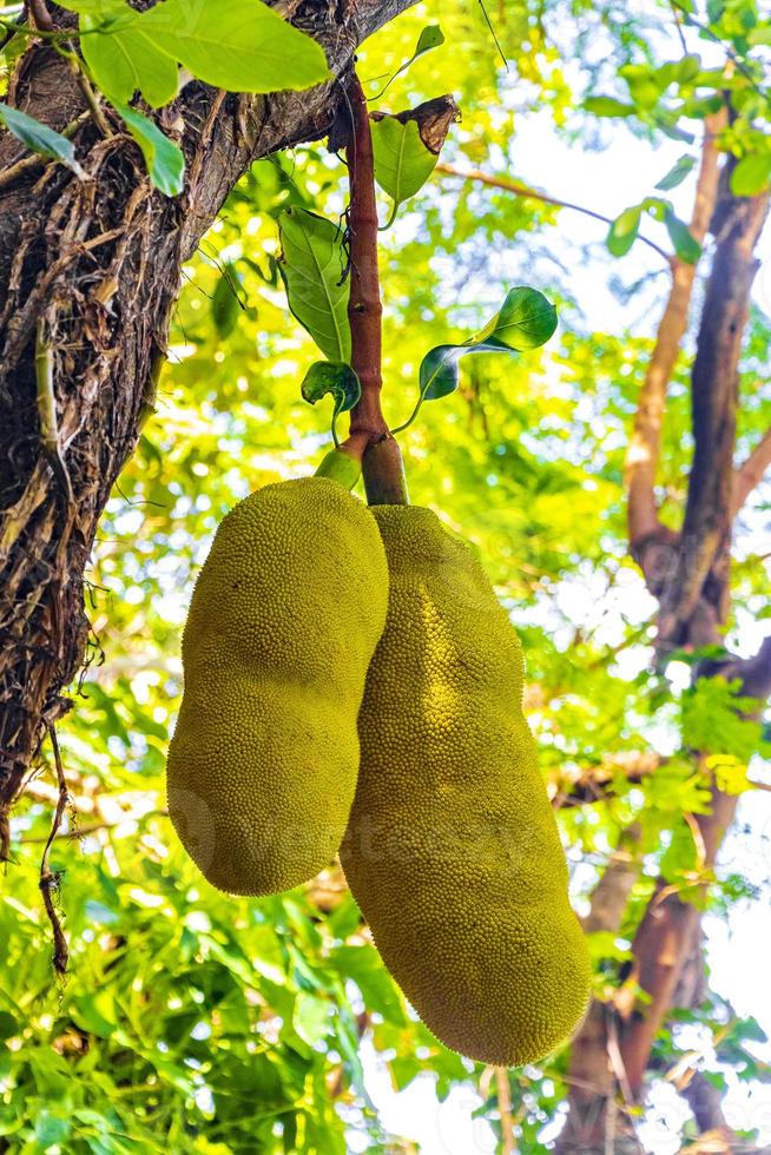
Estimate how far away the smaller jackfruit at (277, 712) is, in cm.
198.0
